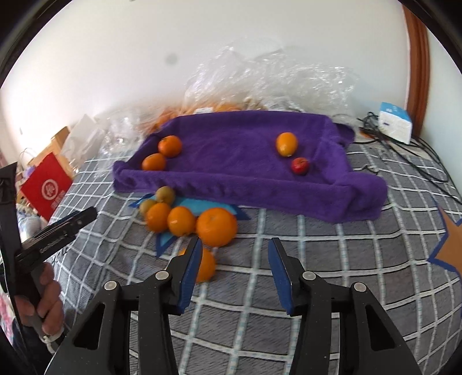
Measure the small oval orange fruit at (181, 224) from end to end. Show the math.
Actual span ~ 3.2 cm
Edges: (178, 206), (184, 235)
Apparent span = sqrt((184 - 178)**2 + (235 - 206)**2) = 30 px
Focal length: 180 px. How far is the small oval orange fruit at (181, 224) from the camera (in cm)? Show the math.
Distance from the camera = focal length * actual span / apparent span = 180 * 3.2 / 30 = 19.2 cm
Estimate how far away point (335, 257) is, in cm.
14.1
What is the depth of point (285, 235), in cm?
16.9
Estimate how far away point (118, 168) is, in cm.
24.8
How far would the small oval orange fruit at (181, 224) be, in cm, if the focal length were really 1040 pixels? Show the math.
Distance from the camera = focal length * actual span / apparent span = 1040 * 3.2 / 30 = 110.9 cm
